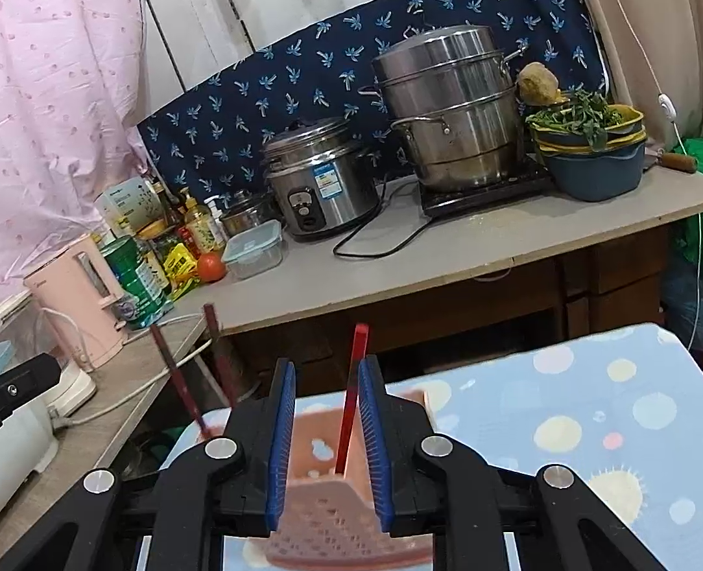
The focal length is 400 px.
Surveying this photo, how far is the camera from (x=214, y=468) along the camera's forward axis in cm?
6.8

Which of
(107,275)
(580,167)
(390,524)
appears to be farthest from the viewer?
(107,275)

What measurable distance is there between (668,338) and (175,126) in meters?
1.357

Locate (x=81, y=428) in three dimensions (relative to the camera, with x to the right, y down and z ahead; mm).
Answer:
(-426, 234, 506)

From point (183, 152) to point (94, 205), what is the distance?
349 millimetres

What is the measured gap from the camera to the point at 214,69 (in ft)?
3.717

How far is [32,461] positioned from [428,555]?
543 mm

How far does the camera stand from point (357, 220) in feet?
3.120

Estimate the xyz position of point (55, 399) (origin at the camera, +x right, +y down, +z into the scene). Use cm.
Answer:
(-52.1, 21.0, 55.2)

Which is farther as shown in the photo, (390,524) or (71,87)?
(71,87)

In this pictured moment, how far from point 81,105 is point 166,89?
0.361 metres

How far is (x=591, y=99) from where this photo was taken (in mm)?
555

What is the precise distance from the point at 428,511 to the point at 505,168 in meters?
0.810

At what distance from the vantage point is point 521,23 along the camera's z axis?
84.9 cm

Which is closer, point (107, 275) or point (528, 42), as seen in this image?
point (107, 275)

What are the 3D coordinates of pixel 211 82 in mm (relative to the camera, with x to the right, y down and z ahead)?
(-418, -617, 1058)

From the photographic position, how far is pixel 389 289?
25.41 inches

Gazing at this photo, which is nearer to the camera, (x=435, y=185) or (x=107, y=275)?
(x=107, y=275)

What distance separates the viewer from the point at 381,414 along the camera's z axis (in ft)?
0.298

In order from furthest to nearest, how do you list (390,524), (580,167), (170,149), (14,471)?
(170,149) > (580,167) > (14,471) > (390,524)

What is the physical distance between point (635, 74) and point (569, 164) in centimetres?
49.1

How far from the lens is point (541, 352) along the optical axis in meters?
0.434

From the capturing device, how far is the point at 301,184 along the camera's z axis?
88.9cm
